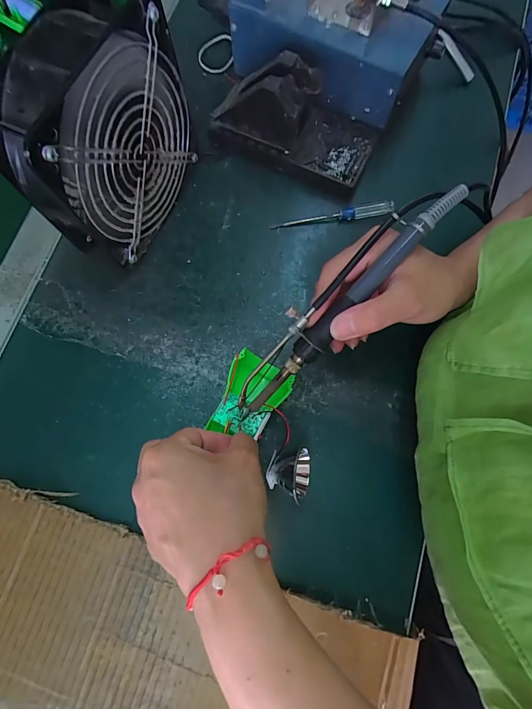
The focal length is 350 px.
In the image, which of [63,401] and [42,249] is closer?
[63,401]

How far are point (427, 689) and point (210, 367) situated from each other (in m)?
0.384

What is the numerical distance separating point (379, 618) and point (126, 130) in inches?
16.43

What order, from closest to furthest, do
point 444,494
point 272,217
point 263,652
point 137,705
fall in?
point 263,652
point 444,494
point 137,705
point 272,217

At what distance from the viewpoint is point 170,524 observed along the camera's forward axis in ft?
0.591

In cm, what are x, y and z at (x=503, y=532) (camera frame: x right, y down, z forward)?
(11.8, 8.8, 17.3)

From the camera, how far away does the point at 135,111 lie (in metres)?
0.261

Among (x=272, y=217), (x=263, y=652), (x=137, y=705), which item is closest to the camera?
(x=263, y=652)

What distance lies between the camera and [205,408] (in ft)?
1.017

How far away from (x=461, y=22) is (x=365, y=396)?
0.431m

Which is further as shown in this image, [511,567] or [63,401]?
[63,401]

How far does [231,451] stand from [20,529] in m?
0.205

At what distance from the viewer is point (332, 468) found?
293mm

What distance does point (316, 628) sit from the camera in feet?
0.854

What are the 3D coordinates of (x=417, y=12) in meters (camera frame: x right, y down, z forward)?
(0.135, -0.305, 0.311)

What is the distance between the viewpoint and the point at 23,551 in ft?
0.910

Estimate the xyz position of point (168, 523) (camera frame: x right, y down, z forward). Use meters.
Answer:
(-0.051, 0.088, 0.181)

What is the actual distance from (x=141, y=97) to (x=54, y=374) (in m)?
0.242

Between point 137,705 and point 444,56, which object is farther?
point 444,56

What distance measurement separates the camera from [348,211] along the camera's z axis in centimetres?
34.4

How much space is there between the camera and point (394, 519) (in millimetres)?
283

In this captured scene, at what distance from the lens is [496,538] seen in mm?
176

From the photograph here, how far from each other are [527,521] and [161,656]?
10.39 inches
